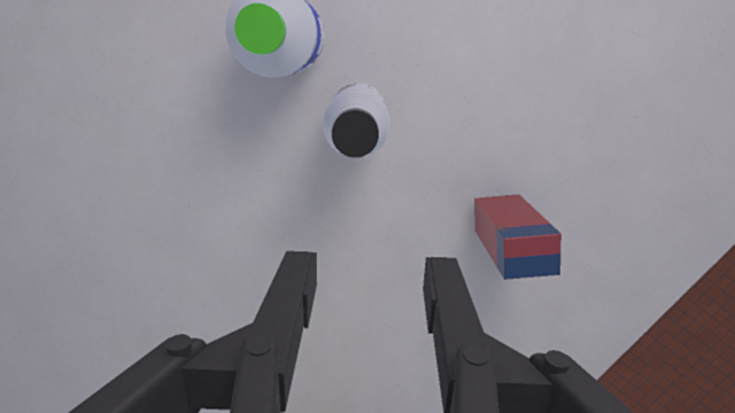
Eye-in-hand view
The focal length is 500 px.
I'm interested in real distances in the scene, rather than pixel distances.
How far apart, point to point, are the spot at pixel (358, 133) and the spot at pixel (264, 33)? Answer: 8.4 centimeters
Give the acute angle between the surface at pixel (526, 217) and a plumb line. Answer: 0 deg
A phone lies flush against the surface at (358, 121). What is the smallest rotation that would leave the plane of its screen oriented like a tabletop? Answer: 0 deg
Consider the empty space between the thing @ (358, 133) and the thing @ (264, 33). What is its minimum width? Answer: 3.1 centimeters
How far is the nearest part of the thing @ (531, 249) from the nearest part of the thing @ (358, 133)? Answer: 11.2 centimeters
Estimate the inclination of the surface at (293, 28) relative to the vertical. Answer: 35 deg
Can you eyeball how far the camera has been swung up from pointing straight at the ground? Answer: 17 deg
